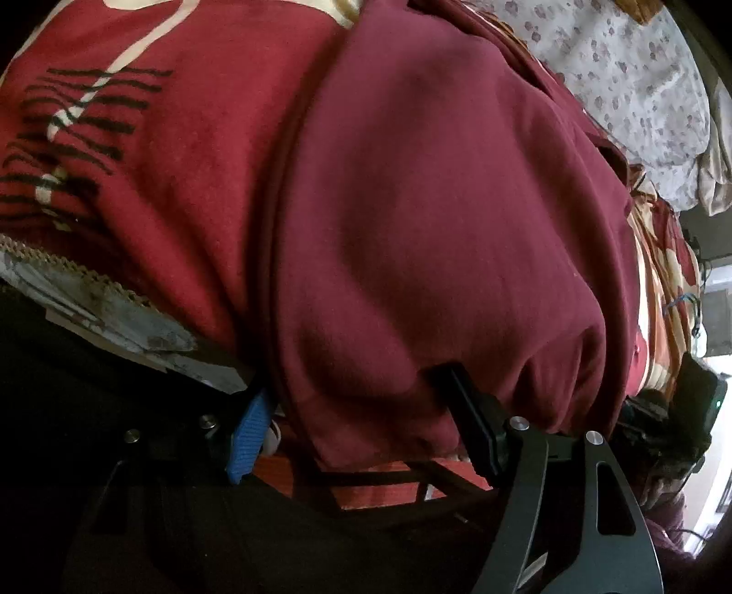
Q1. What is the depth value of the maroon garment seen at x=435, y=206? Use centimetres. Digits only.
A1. 8.9

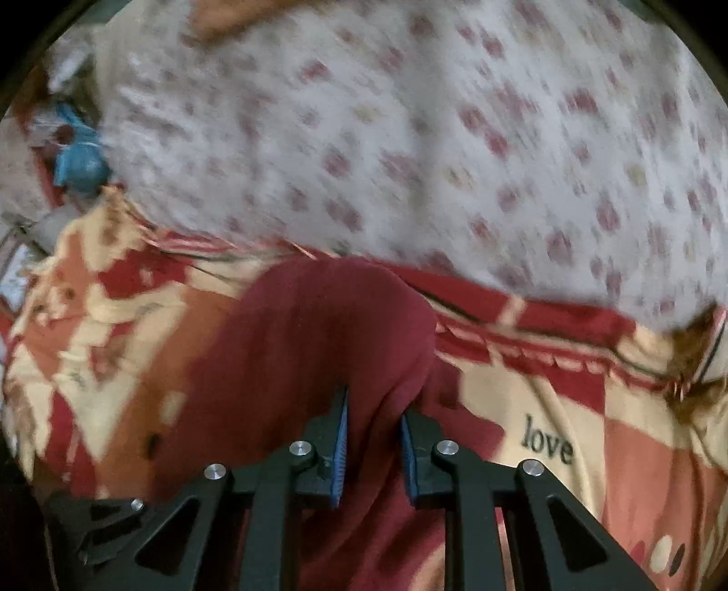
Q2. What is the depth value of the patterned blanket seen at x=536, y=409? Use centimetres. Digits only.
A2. 19.3

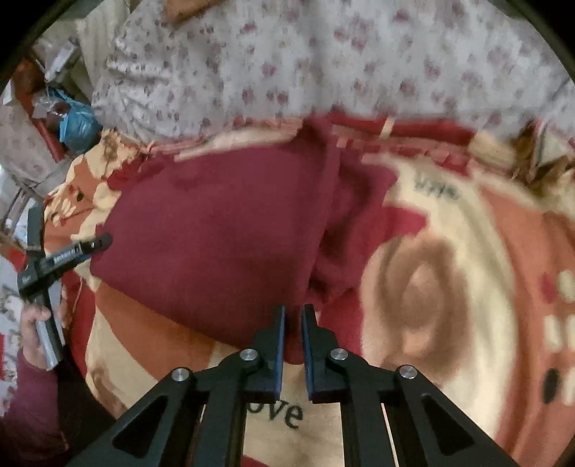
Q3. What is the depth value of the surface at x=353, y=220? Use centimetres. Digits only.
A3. 17.8

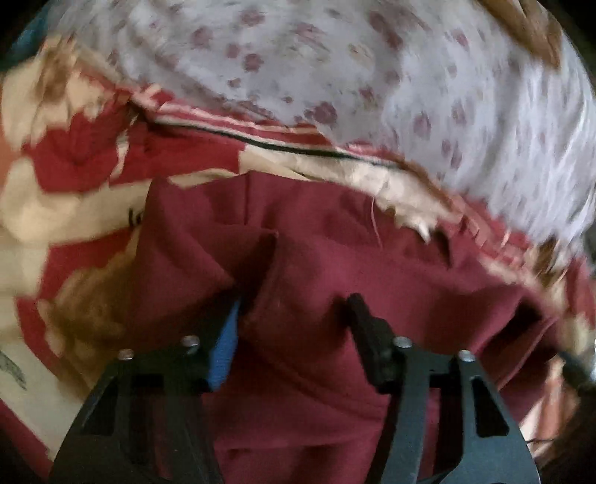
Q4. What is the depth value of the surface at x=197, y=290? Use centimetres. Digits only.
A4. 10.4

